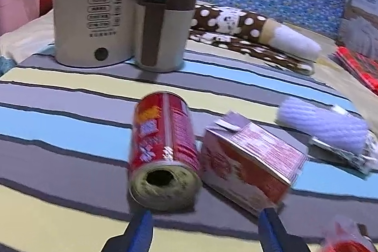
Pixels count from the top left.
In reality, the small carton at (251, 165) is 7 cm wide.
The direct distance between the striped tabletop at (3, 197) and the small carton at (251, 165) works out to 19 cm.
